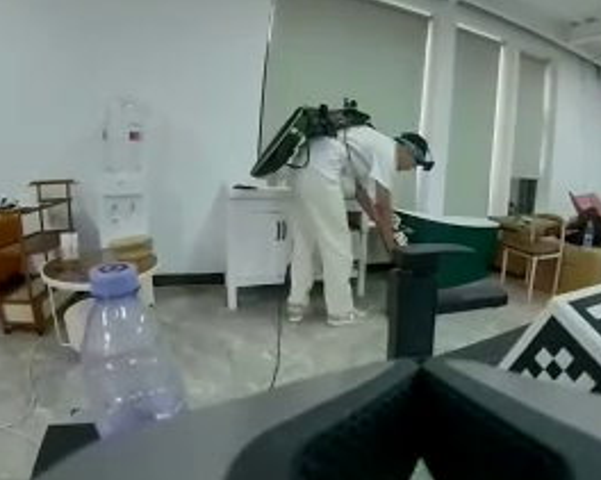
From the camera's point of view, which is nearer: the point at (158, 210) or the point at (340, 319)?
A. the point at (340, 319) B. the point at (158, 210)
A.

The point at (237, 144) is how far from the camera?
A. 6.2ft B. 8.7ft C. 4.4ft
B.

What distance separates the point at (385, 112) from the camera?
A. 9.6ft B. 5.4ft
A.

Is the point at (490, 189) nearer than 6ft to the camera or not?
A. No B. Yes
A.

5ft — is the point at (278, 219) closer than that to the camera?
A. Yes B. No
B.

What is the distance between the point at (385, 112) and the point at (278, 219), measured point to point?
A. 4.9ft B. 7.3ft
A.

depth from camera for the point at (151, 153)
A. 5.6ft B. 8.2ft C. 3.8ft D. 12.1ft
B.

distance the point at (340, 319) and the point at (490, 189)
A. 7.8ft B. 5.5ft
A.

